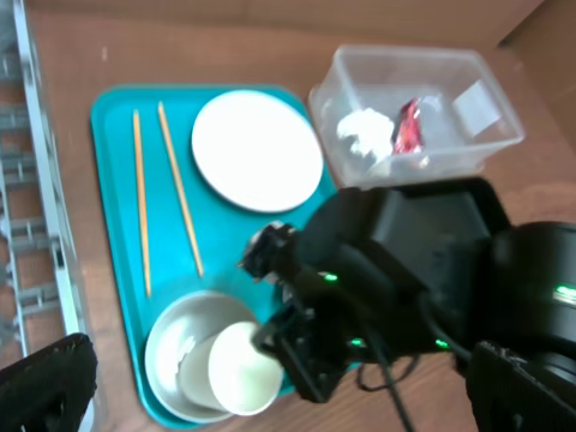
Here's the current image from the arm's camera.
**right shift needed to reach the tray @ x=227, y=223? Return JSON.**
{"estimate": false}

**How much farther forward along the gripper's axis is the tray @ x=227, y=223 than the fingertips in centimeters? Return JSON.**
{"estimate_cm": 36.8}

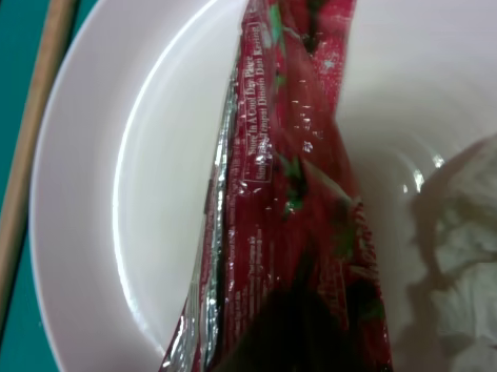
**right shift needed to reach the plate @ x=472, y=63? Return JSON.**
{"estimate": true}

**How much farther forward along the gripper's axis is the plate @ x=472, y=63 than the fingertips in centimeters? Return JSON.**
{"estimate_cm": 2.7}

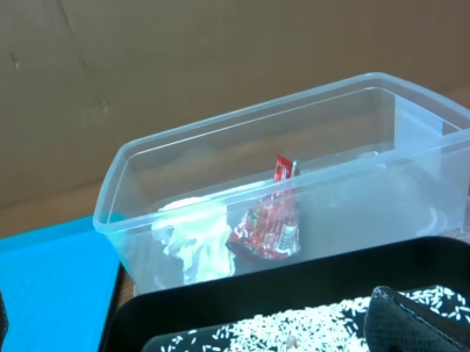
**right shift needed to reach the red wrapper @ x=263, y=238? Return JSON.**
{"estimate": true}

**How much farther forward along the gripper's axis is the black tray @ x=426, y=261 than the fingertips in centimeters? Return JSON.**
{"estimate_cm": 15.3}

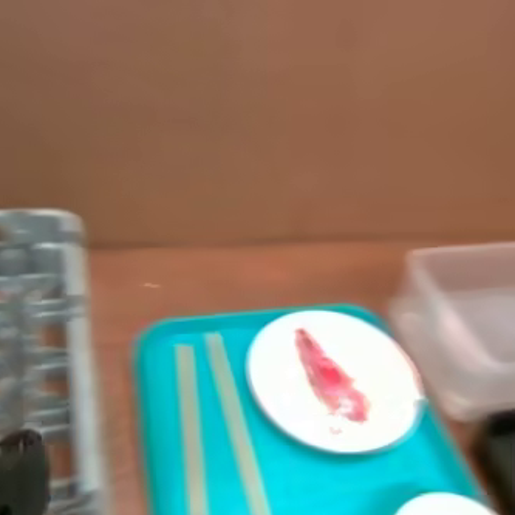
**right shift needed to reach the wooden chopstick @ x=246, y=458? Return JSON.**
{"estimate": false}

**How much farther forward along the gripper's axis is the tray @ x=336, y=494 than the fingertips in centimeters? Return JSON.**
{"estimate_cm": 26.5}

